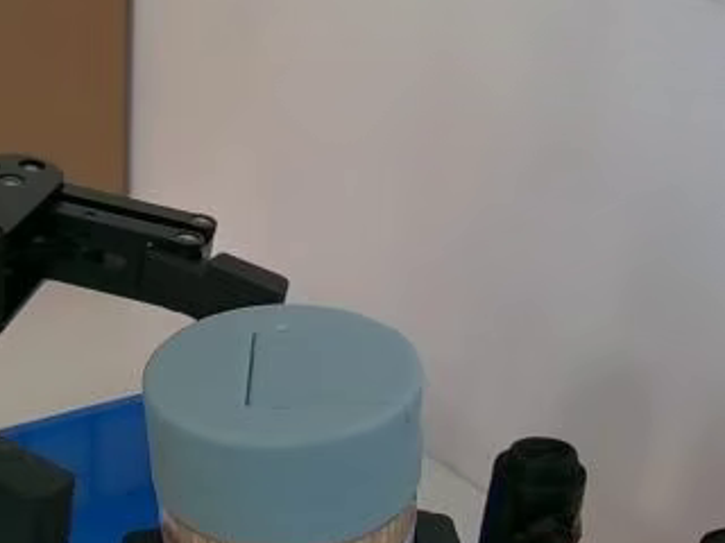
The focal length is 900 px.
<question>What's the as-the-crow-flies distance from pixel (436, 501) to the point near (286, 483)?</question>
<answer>About 20.7 in.</answer>
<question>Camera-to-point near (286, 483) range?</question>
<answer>About 5.1 in.</answer>
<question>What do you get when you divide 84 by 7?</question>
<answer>Dividing 84 by 7 gives 12.</answer>
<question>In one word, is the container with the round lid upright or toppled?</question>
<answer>Upright</answer>
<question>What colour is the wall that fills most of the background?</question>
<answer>White or off-white</answer>
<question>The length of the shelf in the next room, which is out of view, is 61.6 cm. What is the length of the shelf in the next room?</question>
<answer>The shelf in the next room is 61.6 cm long.</answer>
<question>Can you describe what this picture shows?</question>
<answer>A container with a round, pale blue slotted lid stands in front of black gripper parts, with something bright blue behind it and a pale wall in the background.</answer>
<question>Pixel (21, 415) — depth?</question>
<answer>About 25.9 in.</answer>
